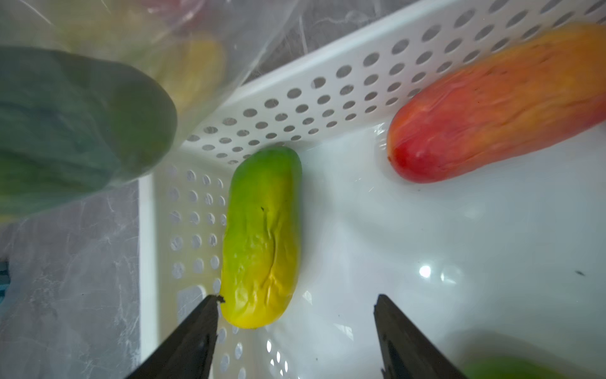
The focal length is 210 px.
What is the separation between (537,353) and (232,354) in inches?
7.38

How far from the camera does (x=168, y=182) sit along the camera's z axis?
14.0 cm

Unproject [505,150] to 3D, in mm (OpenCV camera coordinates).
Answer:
(116, -18, 117)

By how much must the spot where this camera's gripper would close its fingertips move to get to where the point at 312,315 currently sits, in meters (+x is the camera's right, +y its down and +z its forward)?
(0.012, 0.044, 0.069)

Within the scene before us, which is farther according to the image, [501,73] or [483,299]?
[483,299]

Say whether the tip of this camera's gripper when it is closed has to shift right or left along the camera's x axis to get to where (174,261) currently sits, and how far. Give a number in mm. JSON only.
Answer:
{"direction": "left", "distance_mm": 76}

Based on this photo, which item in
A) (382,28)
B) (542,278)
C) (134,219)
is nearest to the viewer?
(382,28)

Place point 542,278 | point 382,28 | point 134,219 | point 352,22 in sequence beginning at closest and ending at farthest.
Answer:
1. point 382,28
2. point 542,278
3. point 352,22
4. point 134,219

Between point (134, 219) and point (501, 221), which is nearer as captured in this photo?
point (501, 221)

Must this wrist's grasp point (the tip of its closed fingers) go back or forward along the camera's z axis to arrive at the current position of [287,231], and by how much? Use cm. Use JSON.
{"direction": "forward", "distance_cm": 5.1}

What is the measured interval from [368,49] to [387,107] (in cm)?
5.7

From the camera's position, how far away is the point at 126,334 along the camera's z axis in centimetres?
21.9

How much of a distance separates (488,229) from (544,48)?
0.10m

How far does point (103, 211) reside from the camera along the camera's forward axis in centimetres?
26.4

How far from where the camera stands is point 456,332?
135mm

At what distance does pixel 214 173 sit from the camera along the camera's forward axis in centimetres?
17.6

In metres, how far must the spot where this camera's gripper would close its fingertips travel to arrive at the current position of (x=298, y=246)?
0.06

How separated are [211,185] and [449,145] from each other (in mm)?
164

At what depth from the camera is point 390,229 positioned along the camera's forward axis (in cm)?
15.8

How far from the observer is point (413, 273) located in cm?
14.8

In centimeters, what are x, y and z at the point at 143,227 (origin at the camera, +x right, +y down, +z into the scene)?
(-9.1, 2.4, 12.7)

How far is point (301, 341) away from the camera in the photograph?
0.16m

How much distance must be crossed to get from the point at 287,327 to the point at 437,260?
0.12 meters

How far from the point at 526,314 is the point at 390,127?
0.434 feet

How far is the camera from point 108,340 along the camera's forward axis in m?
0.23

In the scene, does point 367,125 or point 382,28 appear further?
point 367,125

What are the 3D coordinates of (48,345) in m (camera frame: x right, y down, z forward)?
(-0.294, 0.178, 0.251)
